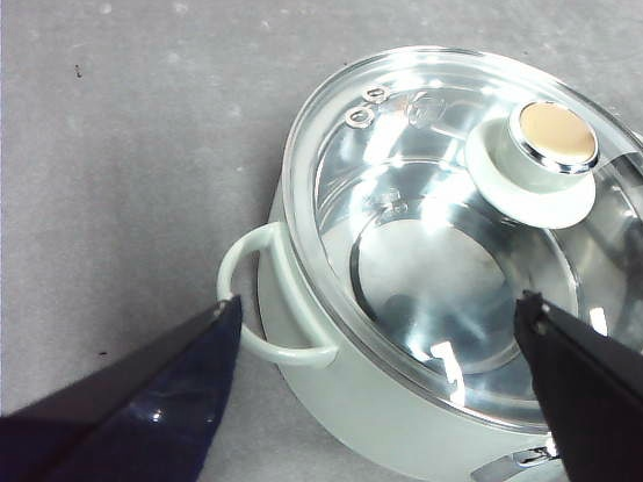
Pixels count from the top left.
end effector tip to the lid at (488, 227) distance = 28 cm
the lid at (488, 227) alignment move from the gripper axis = right: 8 cm and down: 8 cm
